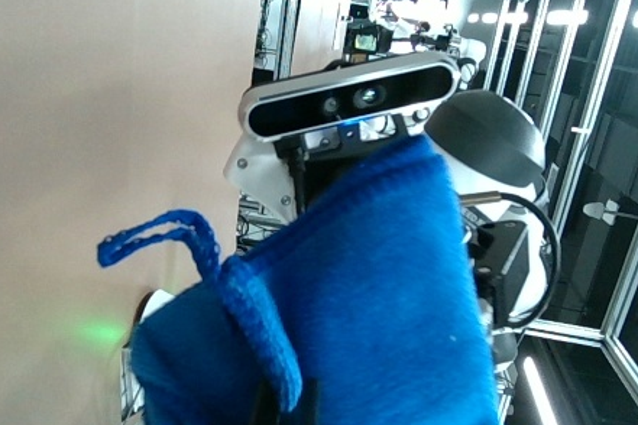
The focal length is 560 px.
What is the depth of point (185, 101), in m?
1.083
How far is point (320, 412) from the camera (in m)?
0.150
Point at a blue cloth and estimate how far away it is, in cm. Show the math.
Position in the image: (355, 299)
Edge pixels: (147, 403), (477, 317)
Apparent span = √((477 − 147)² + (403 − 317)²) = 341 px
Physical span ≈ 9.6 cm
Depth = focal length × physical span ÷ apparent span = 560 × 9.6 ÷ 341 = 15.8 cm
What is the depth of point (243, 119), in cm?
24.3
